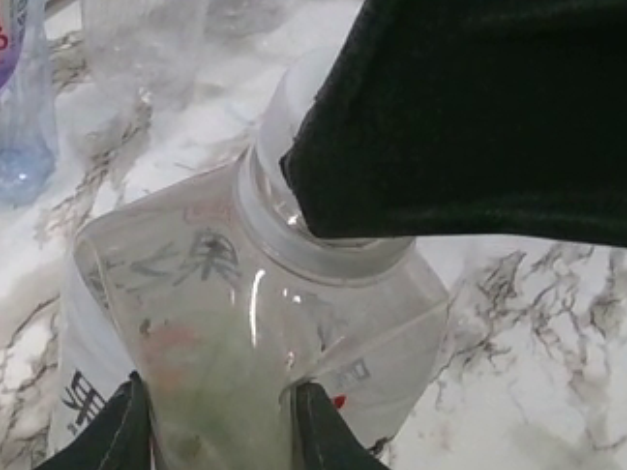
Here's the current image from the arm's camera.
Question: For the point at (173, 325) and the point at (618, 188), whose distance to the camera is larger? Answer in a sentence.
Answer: Of the point at (173, 325) and the point at (618, 188), the more distant from the viewpoint is the point at (173, 325).

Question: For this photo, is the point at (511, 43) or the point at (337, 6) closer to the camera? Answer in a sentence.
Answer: When the point at (511, 43) and the point at (337, 6) are compared by distance to the camera, the closer is the point at (511, 43).

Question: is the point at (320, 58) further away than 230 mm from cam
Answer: no

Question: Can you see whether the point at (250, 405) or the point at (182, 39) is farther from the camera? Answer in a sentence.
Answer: Checking the point at (250, 405) against the point at (182, 39), the farther from the camera turns out to be the point at (182, 39).

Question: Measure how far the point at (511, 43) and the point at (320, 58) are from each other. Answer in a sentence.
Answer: The direct distance between the point at (511, 43) and the point at (320, 58) works out to 45 mm.

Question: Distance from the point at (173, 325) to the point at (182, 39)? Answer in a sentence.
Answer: As the crow flies, the point at (182, 39) to the point at (173, 325) is 305 mm.

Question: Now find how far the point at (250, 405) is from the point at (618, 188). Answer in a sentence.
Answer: The segment joining the point at (618, 188) and the point at (250, 405) has a length of 74 mm.

